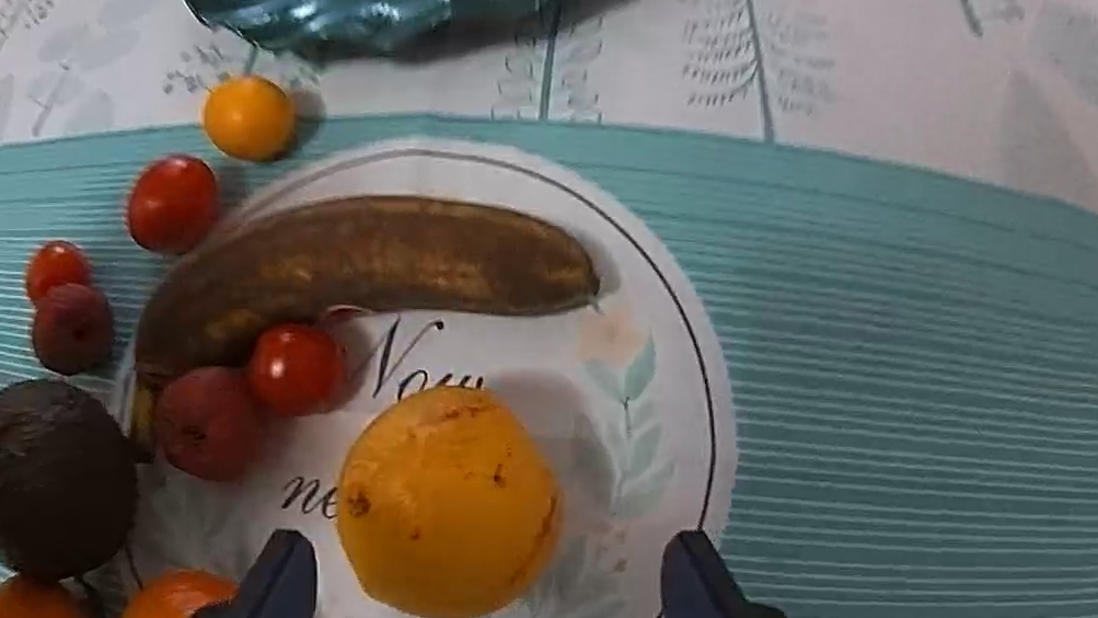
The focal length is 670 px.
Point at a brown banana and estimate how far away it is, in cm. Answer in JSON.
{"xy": [376, 269], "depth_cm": 17.9}
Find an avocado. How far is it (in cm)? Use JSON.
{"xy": [47, 477], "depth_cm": 15.2}
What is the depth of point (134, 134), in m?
0.25
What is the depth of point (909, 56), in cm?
21.4
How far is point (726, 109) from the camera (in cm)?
21.5
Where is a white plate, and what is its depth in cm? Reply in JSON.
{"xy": [660, 379], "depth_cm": 18.9}
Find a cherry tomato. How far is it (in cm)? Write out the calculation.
Pixel: (296, 367)
Endpoints: (247, 379), (346, 360)
Size in the image = √((346 − 247)² + (379 − 360)²) = 101 px
Actual size ≈ 2.9 cm
Depth = focal length × actual size / size in the image = 670 × 2.9 / 101 = 19.2 cm
